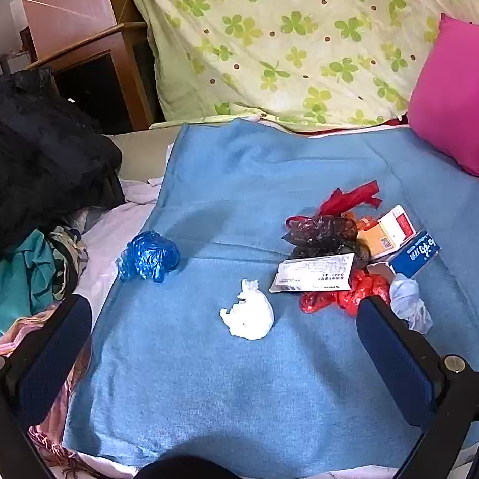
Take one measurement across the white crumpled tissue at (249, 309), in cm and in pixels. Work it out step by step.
Actual size ≈ 5.8 cm
Endpoints: (225, 324), (268, 299)
Apparent size = √((268 − 225)² + (324 − 299)²) = 50 px
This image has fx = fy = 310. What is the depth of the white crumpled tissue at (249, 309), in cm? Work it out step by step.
Distance from the camera = focal length × actual size ÷ apparent size = 310 × 5.8 ÷ 50 = 36.0 cm
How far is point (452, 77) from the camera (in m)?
0.522
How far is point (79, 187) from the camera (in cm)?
58.7
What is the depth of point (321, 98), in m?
0.911
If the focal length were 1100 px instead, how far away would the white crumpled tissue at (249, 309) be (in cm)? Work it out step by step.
Distance from the camera = focal length × actual size ÷ apparent size = 1100 × 5.8 ÷ 50 = 127.6 cm
